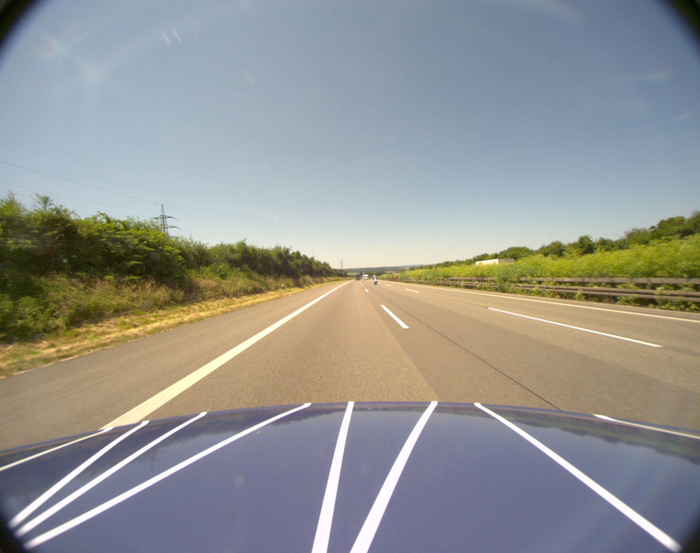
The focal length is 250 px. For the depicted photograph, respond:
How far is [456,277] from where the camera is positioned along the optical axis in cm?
2604

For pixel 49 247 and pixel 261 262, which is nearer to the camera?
pixel 49 247

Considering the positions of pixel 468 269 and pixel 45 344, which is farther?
pixel 468 269

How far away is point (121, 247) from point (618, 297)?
22.7m

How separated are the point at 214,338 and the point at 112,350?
2269 millimetres

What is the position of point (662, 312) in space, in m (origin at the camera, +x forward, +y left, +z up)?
(8.43, -10.68, -1.15)

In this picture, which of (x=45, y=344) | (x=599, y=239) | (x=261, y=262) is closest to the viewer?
(x=45, y=344)

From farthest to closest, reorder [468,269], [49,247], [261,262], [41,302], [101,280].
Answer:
1. [261,262]
2. [468,269]
3. [101,280]
4. [49,247]
5. [41,302]

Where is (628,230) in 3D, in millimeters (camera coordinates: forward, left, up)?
(33809, -38054, 6701)

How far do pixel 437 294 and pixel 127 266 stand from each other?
20125mm

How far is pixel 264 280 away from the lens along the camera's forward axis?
1129 inches

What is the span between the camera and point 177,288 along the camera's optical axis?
14.4m

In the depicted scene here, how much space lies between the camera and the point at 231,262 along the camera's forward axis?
26.6m

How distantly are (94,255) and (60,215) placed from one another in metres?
1.91

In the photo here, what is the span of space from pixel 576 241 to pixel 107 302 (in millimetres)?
58600

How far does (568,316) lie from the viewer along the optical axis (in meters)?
9.03

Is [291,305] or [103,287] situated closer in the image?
[103,287]

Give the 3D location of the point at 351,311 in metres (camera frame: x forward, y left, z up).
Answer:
(11.87, -0.01, -1.55)

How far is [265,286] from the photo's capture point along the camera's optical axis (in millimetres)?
27573

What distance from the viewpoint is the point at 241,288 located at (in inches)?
820

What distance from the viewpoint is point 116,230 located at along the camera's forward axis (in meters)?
12.7

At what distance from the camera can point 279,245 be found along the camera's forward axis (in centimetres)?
4155

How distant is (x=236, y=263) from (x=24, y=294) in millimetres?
19882
